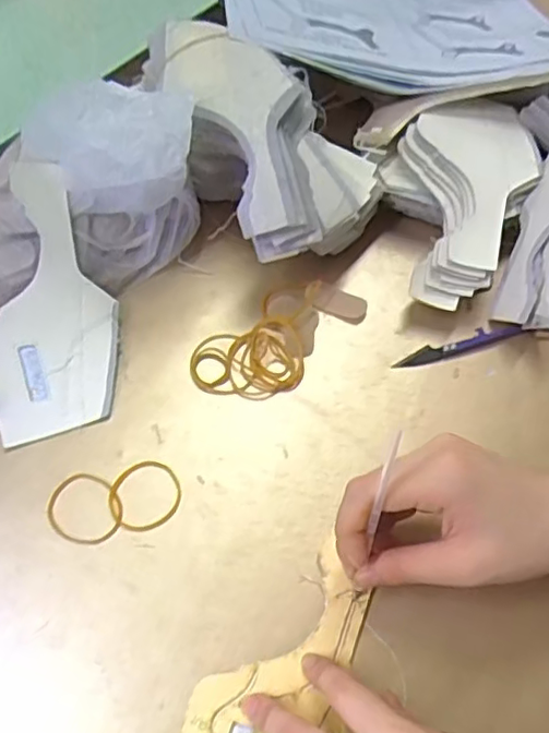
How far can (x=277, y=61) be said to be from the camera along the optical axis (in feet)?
1.435

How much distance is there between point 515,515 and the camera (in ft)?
0.982

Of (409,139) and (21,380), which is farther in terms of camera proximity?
(409,139)

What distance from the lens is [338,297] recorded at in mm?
450

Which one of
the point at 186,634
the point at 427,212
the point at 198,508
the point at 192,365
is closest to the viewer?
the point at 186,634

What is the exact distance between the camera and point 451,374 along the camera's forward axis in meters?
0.424

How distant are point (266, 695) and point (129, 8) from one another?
558 millimetres

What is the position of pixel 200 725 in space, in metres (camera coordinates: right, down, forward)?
(-0.036, 0.176, 0.314)

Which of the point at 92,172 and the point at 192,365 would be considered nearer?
the point at 92,172

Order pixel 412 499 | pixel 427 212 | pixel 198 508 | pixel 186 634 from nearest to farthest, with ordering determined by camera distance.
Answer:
pixel 412 499 < pixel 186 634 < pixel 198 508 < pixel 427 212

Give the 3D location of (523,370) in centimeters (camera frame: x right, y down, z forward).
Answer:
(16.0, 0.3, 42.8)

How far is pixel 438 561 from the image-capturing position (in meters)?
0.308

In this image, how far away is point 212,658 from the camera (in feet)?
1.102

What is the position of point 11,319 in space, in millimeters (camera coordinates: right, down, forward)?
(-161, -29, 408)

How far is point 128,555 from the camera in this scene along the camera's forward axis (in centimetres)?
36.0

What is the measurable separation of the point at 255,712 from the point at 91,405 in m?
0.199

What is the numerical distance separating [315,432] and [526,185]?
0.224 metres

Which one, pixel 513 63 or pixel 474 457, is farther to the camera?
pixel 513 63

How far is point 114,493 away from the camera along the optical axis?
0.378 metres

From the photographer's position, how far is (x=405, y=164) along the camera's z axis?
47.1 centimetres

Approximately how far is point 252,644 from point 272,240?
23.6cm

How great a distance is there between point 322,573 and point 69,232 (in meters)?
0.262

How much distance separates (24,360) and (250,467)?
0.153 meters
